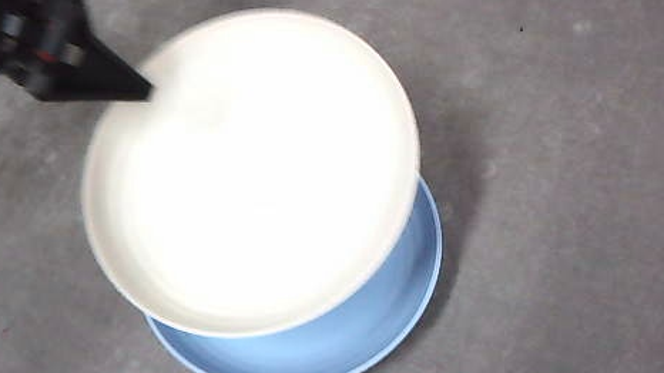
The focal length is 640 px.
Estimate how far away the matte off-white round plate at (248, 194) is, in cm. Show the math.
Actual span ≈ 19.2 cm
Edge pixels: (143, 309), (362, 41)
Apparent span = √((362 - 143)² + (309 - 41)²) = 346 px
Depth = focal length · actual span / apparent span = 640 · 19.2 / 346 = 35.5 cm
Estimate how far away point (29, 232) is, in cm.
49.2
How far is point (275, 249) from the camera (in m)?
0.365
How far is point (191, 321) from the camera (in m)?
0.349
